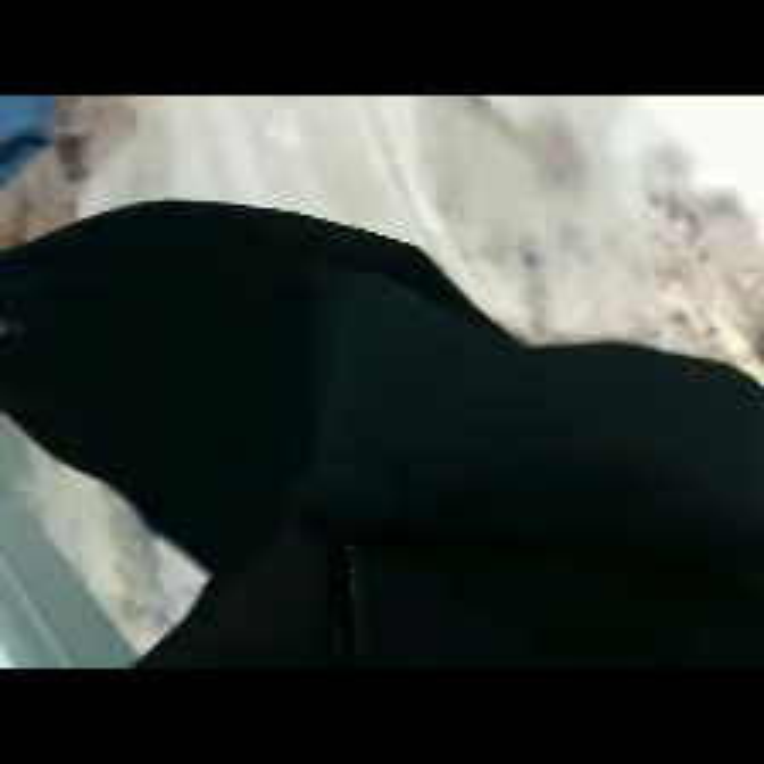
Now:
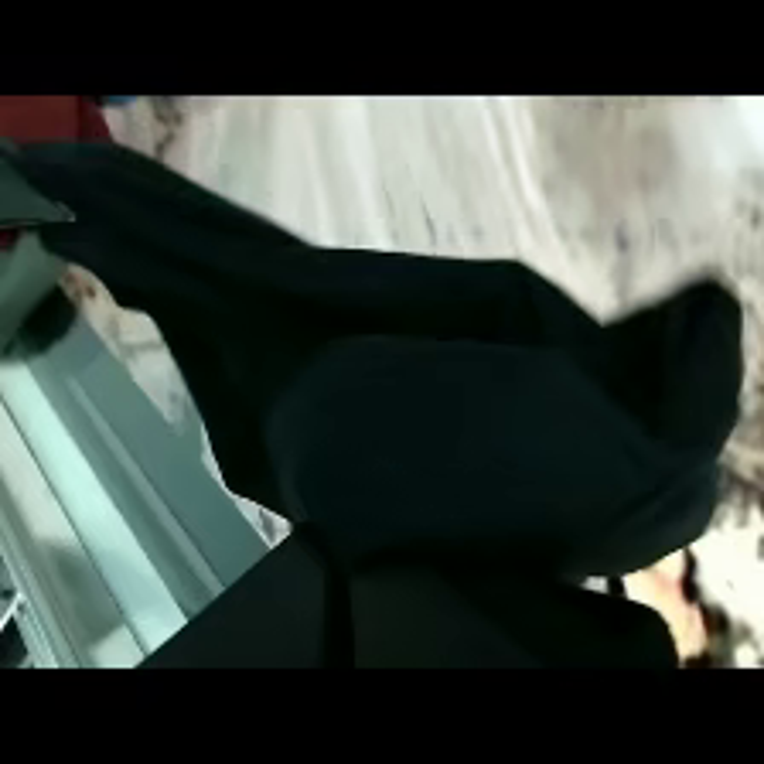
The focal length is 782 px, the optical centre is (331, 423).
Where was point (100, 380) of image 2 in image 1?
[8, 513]
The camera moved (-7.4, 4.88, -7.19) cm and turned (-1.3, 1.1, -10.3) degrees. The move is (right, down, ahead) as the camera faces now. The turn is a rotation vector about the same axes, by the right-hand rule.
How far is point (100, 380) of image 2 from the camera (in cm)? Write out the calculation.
Same point in image 1: (8, 513)
Lens distortion: small
Corrected for the turn = (8, 513) rotated by (1.3, -1.1, 10.3) degrees = (-19, 435)
Shift in x = -19 − 100 = -119 px
Pixels from centre = -19 − 331 = -350 px
Depth = (focal length × move right − pixels from centre × move ahead) ÷ shift = (782 × (-7.4) − (-350) × (-7.19)) ÷ (-119) = (-5786.8 − 2516.5) ÷ (-119) = -8303.3 ÷ (-119) = 69.8 cm
